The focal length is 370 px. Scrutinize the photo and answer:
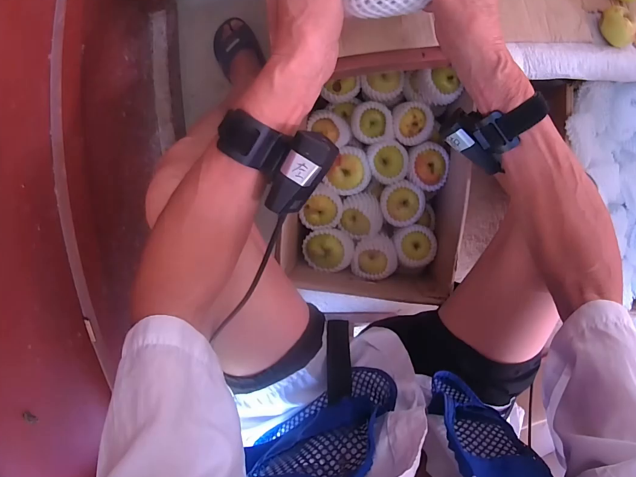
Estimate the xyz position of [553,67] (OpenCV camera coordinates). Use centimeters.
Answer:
(25.7, -18.3, 31.3)

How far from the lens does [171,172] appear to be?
1.156ft

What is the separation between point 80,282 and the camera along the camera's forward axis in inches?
16.92

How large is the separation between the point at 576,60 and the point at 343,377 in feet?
1.54

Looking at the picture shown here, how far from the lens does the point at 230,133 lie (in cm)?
27.1

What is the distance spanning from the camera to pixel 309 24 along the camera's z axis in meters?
0.24

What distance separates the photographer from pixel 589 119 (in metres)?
0.46

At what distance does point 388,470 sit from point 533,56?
41.4 cm

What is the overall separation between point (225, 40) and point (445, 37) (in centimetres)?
61.2

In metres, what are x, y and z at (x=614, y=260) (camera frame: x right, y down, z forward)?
(0.268, 0.028, 0.258)

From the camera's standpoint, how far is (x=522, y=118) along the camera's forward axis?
0.837 feet

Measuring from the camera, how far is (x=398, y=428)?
267 mm

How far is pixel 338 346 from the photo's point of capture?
487 mm

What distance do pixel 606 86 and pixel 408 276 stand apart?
495mm

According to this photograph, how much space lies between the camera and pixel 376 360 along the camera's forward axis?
1.539 ft

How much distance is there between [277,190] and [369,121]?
0.36 metres

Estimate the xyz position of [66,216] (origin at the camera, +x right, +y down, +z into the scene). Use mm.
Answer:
(-344, -20, 420)

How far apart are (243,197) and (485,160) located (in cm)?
22.8
